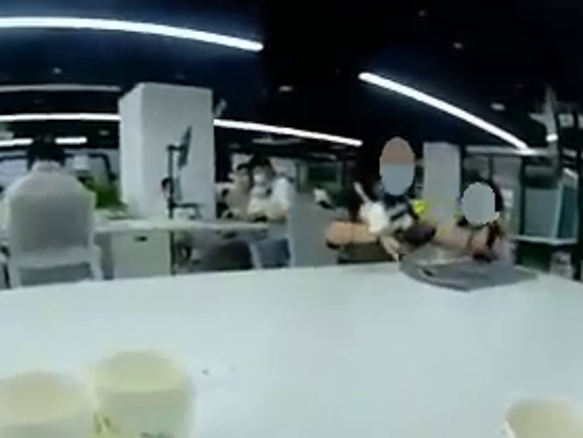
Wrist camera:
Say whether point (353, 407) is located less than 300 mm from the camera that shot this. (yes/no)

no

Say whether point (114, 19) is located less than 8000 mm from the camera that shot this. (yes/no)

yes

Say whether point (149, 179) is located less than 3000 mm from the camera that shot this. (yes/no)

no

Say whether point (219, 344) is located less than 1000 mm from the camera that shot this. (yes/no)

yes

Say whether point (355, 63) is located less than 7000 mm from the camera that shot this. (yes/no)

yes

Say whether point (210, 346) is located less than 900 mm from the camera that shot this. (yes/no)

yes

